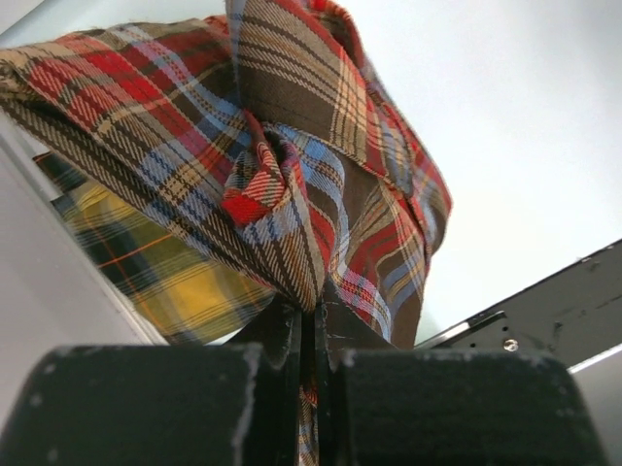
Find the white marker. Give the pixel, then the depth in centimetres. not in view
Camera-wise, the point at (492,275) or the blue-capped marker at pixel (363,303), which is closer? not found
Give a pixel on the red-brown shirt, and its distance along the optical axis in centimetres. (292,174), 10.7 cm
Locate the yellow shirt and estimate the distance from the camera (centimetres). (165,287), 38.6 cm
